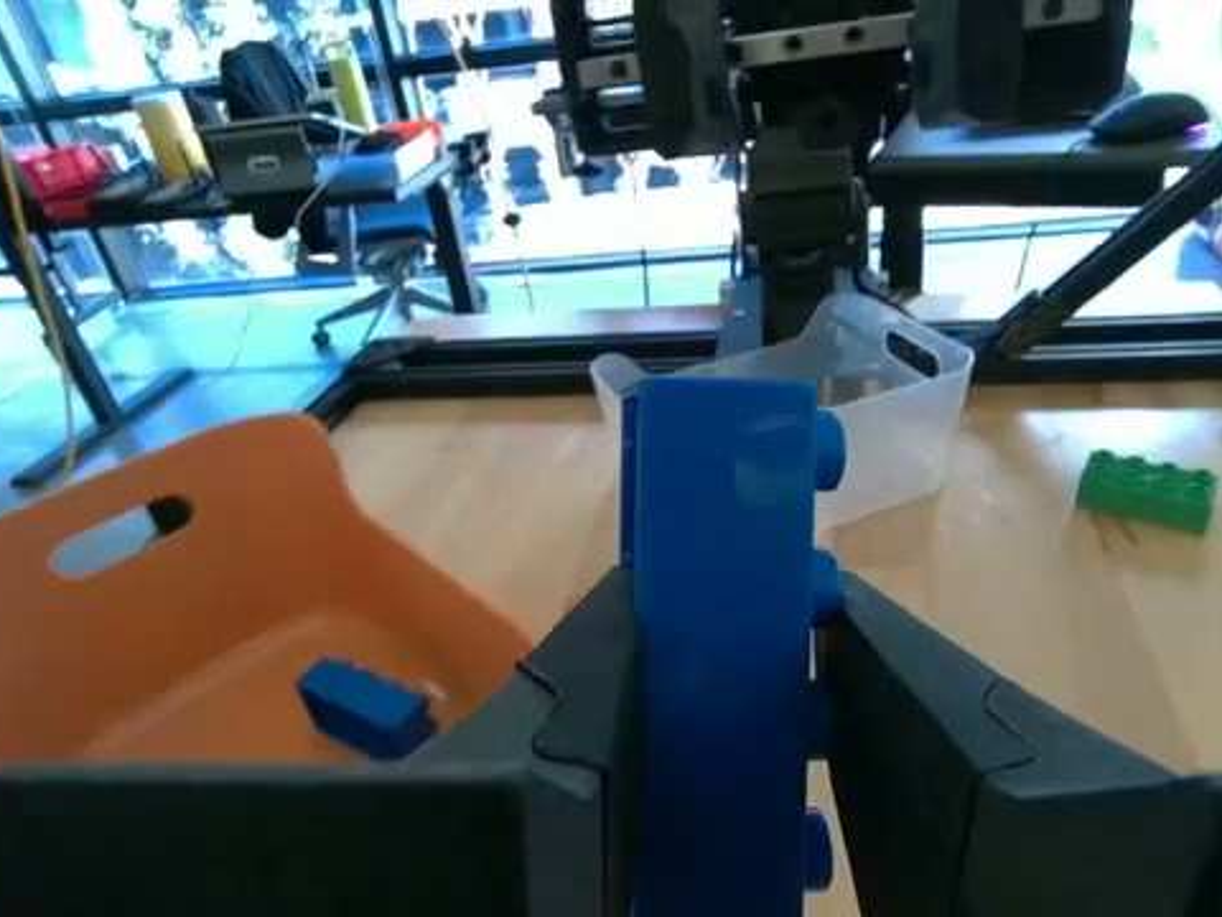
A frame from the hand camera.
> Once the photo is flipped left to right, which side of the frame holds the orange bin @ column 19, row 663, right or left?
right
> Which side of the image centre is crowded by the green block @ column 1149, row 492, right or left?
right
